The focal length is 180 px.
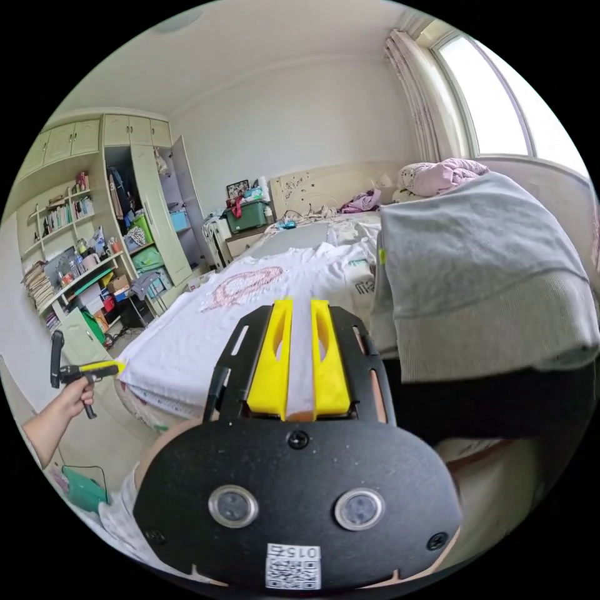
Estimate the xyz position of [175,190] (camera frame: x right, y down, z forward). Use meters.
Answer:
(-2.308, -2.054, 2.318)

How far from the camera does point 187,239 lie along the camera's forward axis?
2.72m

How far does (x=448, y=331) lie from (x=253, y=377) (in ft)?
0.60

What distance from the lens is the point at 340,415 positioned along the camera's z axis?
0.190 feet

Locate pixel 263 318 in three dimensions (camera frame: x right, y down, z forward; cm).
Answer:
(-2.2, 0.8, 9.9)

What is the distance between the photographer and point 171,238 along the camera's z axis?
226.3 cm

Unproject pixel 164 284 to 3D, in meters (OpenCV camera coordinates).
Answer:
(-2.144, -0.300, 2.253)

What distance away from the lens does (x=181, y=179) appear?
86.40 inches

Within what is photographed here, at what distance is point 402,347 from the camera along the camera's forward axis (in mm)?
169

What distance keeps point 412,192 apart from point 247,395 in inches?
78.32

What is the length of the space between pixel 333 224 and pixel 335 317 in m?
1.70

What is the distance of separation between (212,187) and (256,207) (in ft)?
3.46

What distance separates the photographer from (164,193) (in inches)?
82.58

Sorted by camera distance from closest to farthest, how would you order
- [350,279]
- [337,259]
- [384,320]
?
[384,320] < [350,279] < [337,259]

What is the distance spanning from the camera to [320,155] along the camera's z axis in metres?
1.99

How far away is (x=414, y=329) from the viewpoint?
0.17m

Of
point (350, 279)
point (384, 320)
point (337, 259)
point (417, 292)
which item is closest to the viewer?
point (417, 292)

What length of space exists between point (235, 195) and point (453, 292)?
306.4 centimetres

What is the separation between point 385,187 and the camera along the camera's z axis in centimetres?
199.7

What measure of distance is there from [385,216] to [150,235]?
2.97 m

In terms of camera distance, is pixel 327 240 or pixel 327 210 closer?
pixel 327 240

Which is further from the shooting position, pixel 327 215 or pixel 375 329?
pixel 327 215

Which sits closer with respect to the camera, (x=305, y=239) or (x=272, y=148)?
(x=305, y=239)
